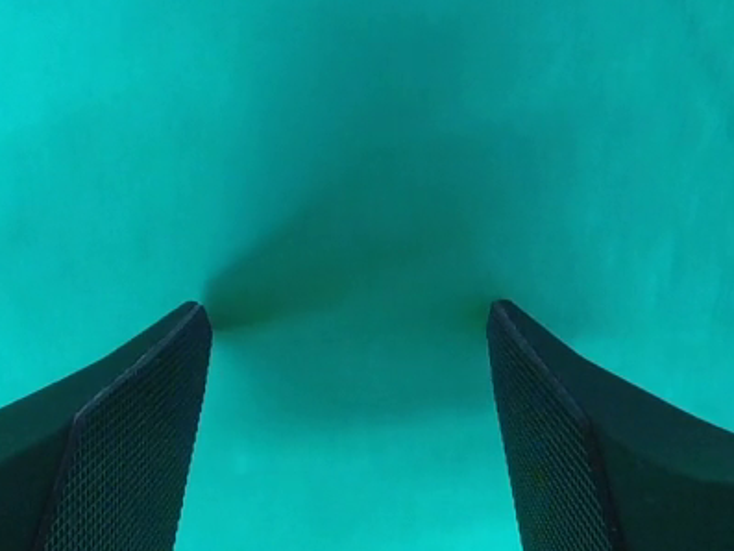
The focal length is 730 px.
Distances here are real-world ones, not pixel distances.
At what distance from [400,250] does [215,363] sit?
0.163ft

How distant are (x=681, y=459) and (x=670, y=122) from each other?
0.273 ft

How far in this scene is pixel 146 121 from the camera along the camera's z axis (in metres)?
0.141

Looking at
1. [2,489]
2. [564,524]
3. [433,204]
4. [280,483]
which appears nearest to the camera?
[2,489]

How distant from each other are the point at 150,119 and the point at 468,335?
0.260ft

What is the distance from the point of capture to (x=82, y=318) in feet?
0.530

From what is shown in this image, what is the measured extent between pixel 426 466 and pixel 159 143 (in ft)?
0.311

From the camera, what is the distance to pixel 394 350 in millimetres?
161

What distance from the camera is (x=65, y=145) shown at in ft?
0.473

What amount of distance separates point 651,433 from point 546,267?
0.071m

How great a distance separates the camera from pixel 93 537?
0.093m

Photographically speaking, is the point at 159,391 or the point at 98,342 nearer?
the point at 159,391

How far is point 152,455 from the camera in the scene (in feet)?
0.379

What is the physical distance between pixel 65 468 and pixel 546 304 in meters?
0.101

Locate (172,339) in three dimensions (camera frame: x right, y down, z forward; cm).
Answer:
(-3.3, 1.1, 12.7)

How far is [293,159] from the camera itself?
14.3 centimetres

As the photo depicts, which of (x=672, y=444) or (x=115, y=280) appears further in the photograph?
(x=115, y=280)

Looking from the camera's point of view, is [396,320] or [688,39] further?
[396,320]

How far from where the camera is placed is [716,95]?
13.3 centimetres

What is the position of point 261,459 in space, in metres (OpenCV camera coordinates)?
(-0.025, 0.043, 0.176)

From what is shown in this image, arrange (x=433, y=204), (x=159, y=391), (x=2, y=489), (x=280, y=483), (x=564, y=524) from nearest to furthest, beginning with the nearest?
(x=2, y=489) < (x=564, y=524) < (x=159, y=391) < (x=433, y=204) < (x=280, y=483)

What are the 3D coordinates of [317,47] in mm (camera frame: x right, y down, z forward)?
(-9, -42, 133)

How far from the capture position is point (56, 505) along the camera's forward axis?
0.083m
